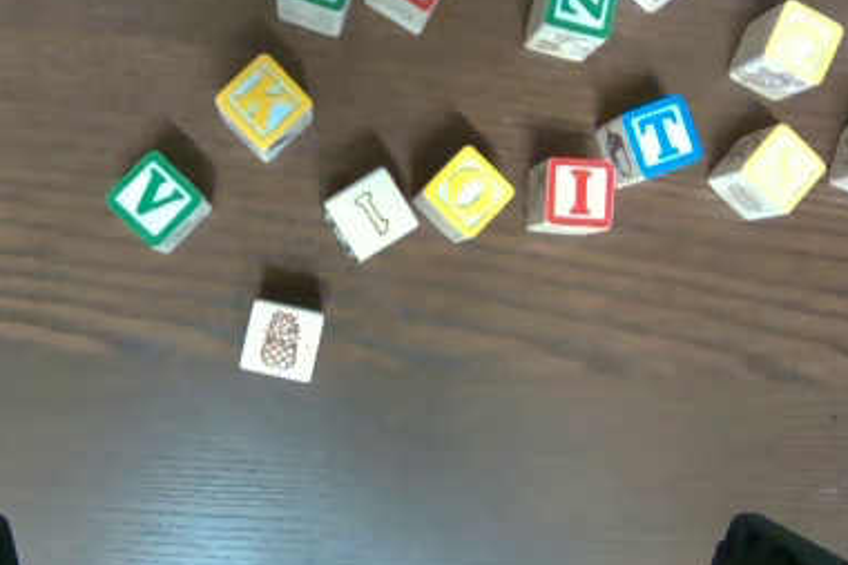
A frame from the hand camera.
need width of the pale block at (371, 219)
In mm, please.
The real-world width of the pale block at (371, 219) is close to 32 millimeters.

